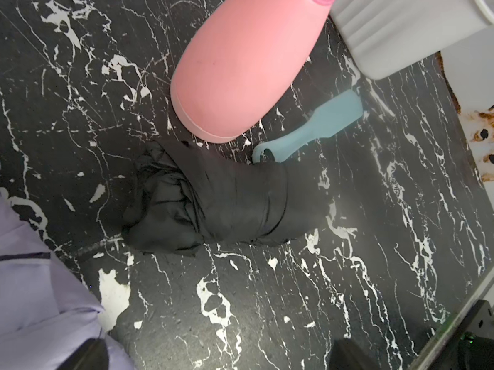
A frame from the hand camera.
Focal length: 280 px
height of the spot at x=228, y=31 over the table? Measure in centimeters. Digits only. 8.9
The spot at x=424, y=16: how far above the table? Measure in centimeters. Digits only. 9.6
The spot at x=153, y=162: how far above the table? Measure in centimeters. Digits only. 5.0
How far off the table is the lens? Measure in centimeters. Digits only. 22.1
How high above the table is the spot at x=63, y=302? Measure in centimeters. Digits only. 4.9
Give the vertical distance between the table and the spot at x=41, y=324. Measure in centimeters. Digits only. 5.3
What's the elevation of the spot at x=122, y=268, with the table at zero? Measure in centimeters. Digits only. 0.0
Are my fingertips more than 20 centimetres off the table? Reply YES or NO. NO
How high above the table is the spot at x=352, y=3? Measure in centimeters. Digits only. 4.0
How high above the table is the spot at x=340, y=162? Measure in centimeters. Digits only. 0.0
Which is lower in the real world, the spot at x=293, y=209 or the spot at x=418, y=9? spot at x=293, y=209
